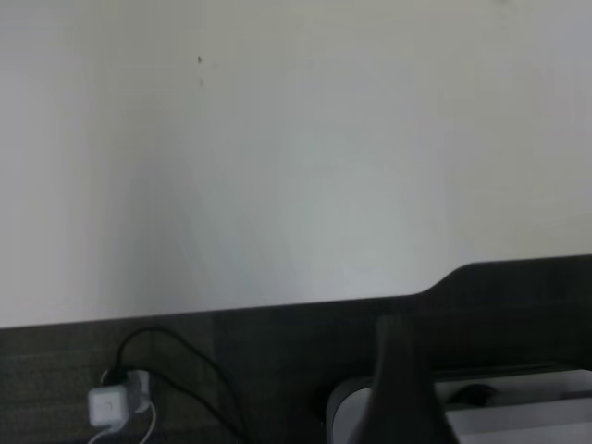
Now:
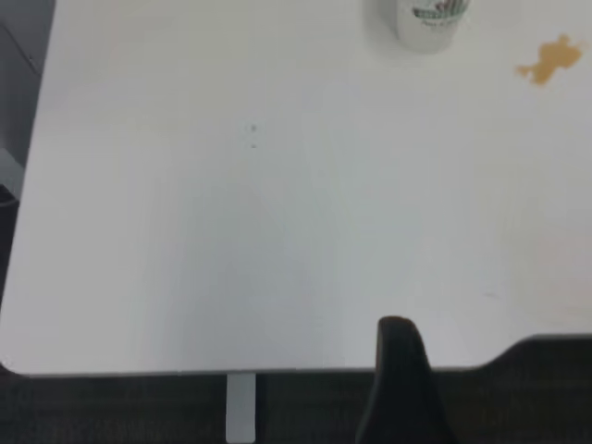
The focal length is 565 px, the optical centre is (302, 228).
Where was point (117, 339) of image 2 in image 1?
[83, 296]
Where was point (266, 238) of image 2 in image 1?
[219, 185]
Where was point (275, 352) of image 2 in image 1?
[236, 299]
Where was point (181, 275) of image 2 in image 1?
[137, 229]
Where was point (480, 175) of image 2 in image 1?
[430, 107]
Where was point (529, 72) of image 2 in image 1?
out of view
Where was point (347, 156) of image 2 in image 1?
[296, 90]
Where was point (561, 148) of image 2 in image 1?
[511, 73]
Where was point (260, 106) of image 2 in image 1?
[198, 30]
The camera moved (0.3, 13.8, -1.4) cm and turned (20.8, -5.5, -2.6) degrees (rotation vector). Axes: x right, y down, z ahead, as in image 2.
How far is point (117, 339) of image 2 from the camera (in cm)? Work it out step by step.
Match in image 1: (83, 296)
Lens distortion: small
Without the rotation = (83, 296) rotated by (-20.8, 5.5, 2.6) degrees = (115, 507)
Parallax in y = 507 - 339 = 168 px
Pixels from centre = 507 - 228 = 279 px
Depth = (focal length × move down - pixels from centre × move ahead) / parallax = (565 × 13.8 - 279 × (-1.4)) / 168 = (7797 - (-390.6)) / 168 = 8187.6 / 168 = 48.7 cm
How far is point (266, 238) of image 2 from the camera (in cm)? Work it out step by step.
Match in image 1: (219, 185)
Lens distortion: small
Without the rotation = (219, 185) rotated by (-20.8, 5.5, 2.6) degrees = (270, 392)
Parallax in y = 392 - 238 = 154 px
Pixels from centre = 392 - 228 = 164 px
Depth = (focal length × move down - pixels from centre × move ahead) / parallax = (565 × 13.8 - 164 × (-1.4)) / 154 = (7797 - (-229.6)) / 154 = 8026.6 / 154 = 52.1 cm
